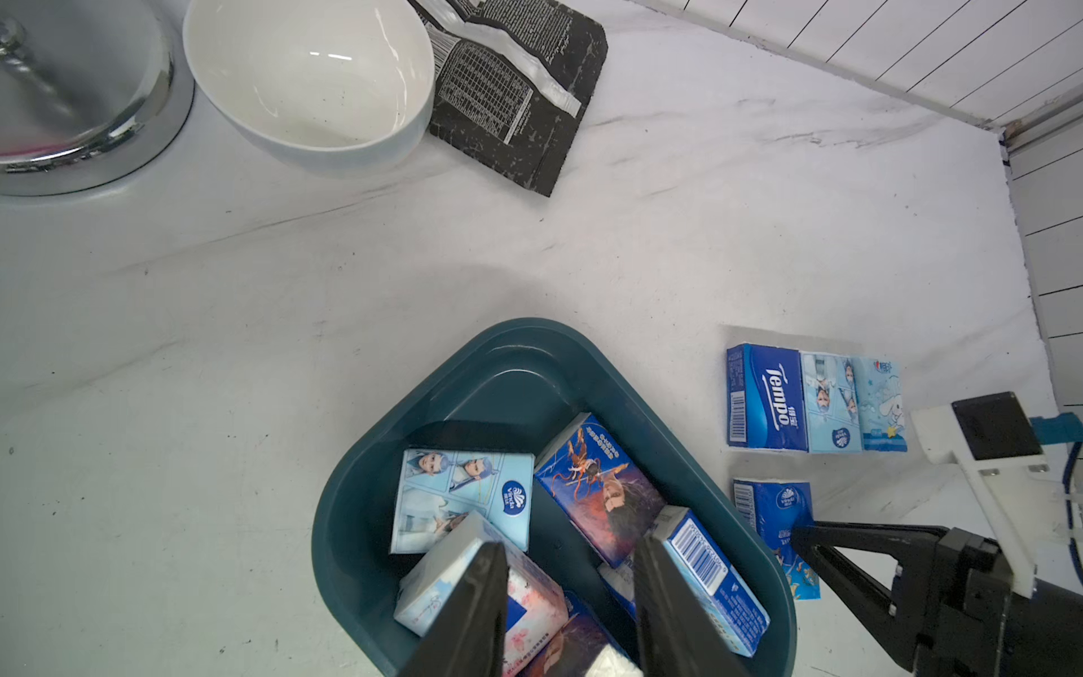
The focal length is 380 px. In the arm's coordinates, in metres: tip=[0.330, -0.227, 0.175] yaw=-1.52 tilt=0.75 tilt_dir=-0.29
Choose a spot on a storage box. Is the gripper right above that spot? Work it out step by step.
Storage box: at (515, 375)
Where the gripper would land: (493, 487)
Gap right in the picture: about 0.016 m
Gap up in the picture: about 0.064 m
Picture right, in the arm's axes = (cos(yaw), sin(yaw)) = (cos(-1.52), sin(-1.52)) = (0.051, -0.999)
Picture up, in the arm's axes = (-sin(yaw), cos(yaw)) = (0.999, 0.051)
Move = gap right * picture right + gap up * picture up = 0.016 * (0.051, -0.999) + 0.064 * (0.999, 0.051) = (0.065, -0.013) m
New position = tip + move = (0.330, -0.227) + (0.065, -0.013) = (0.395, -0.240) m
Distance to move = sqrt(0.065^2 + (-0.013)^2) = 0.066 m
Lined up (within 0.02 m)? 0.066 >= 0.02, so no
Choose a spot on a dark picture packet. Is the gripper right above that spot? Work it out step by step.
Dark picture packet: at (597, 497)
Where the gripper would land: (493, 487)
Gap right in the picture: about 0.062 m
Gap up in the picture: about -0.007 m
Picture right, in the arm's axes = (cos(yaw), sin(yaw)) = (cos(-1.52), sin(-1.52)) = (0.051, -0.999)
Picture up, in the arm's axes = (-sin(yaw), cos(yaw)) = (0.999, 0.051)
Move = gap right * picture right + gap up * picture up = 0.062 * (0.051, -0.999) + (-0.007) * (0.999, 0.051) = (-0.004, -0.062) m
New position = tip + move = (0.330, -0.227) + (-0.004, -0.062) = (0.326, -0.289) m
Distance to move = sqrt((-0.004)^2 + (-0.062)^2) = 0.062 m
Lined up (within 0.02 m)? 0.062 >= 0.02, so no
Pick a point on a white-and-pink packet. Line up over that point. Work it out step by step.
White-and-pink packet: at (527, 591)
Where the gripper would land: (493, 487)
Gap right in the picture: about 0.017 m
Gap up in the picture: about -0.045 m
Picture right, in the arm's axes = (cos(yaw), sin(yaw)) = (cos(-1.52), sin(-1.52)) = (0.051, -0.999)
Picture up, in the arm's axes = (-sin(yaw), cos(yaw)) = (0.999, 0.051)
Move = gap right * picture right + gap up * picture up = 0.017 * (0.051, -0.999) + (-0.045) * (0.999, 0.051) = (-0.044, -0.019) m
New position = tip + move = (0.330, -0.227) + (-0.044, -0.019) = (0.286, -0.246) m
Distance to move = sqrt((-0.044)^2 + (-0.019)^2) = 0.048 m
Lined up already (within 0.02 m)? 0.048 >= 0.02, so no
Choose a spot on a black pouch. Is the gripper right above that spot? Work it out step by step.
Black pouch: at (515, 100)
Where the gripper would land: (493, 487)
Gap right in the picture: about 0.009 m
Gap up in the picture: about 0.252 m
Picture right, in the arm's axes = (cos(yaw), sin(yaw)) = (cos(-1.52), sin(-1.52)) = (0.051, -0.999)
Picture up, in the arm's axes = (-sin(yaw), cos(yaw)) = (0.999, 0.051)
Move = gap right * picture right + gap up * picture up = 0.009 * (0.051, -0.999) + 0.252 * (0.999, 0.051) = (0.252, 0.004) m
New position = tip + move = (0.330, -0.227) + (0.252, 0.004) = (0.582, -0.223) m
Distance to move = sqrt(0.252^2 + 0.004^2) = 0.252 m
Lined up (within 0.02 m)? 0.252 >= 0.02, so no
